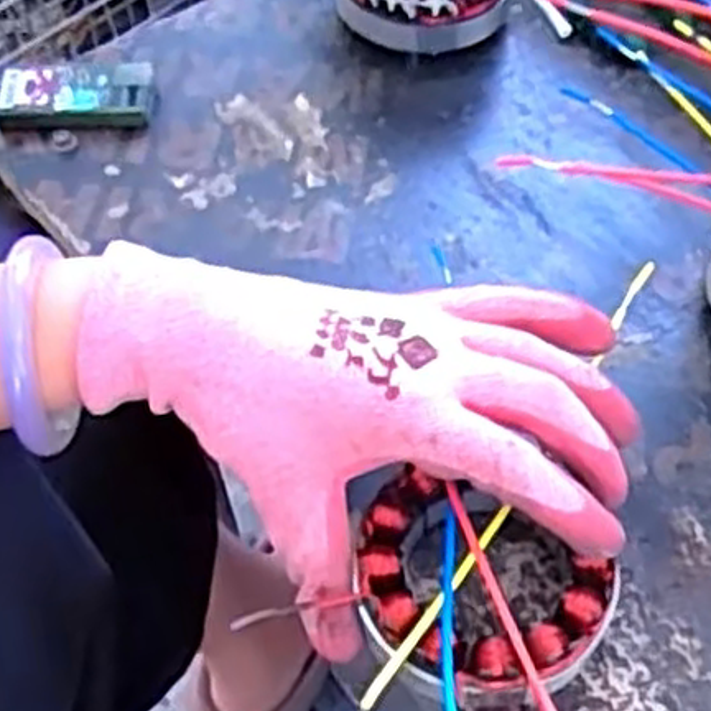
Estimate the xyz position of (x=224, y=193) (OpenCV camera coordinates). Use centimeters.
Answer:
(-5.6, -7.2, 50.5)

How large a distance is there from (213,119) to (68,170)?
0.225ft

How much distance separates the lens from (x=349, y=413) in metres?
0.345

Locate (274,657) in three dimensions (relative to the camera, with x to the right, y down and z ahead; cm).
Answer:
(-5.0, 19.5, 72.8)

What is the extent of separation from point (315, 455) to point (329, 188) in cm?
18.5

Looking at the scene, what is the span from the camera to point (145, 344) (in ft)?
1.133

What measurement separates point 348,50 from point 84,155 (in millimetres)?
137

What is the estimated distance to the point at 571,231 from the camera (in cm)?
48.9

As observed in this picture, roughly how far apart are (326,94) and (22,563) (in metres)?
0.257

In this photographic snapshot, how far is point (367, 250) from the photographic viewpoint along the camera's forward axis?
0.487 metres

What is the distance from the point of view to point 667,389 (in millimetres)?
437

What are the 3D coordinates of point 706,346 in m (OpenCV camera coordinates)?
(0.145, -0.004, 0.446)

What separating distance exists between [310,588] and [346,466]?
0.042 metres

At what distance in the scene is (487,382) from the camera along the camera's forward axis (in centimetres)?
35.4

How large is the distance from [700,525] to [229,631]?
0.390 metres

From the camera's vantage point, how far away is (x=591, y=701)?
1.198 feet

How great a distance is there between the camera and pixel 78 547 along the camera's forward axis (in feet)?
1.396

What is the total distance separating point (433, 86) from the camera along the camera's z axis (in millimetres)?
543
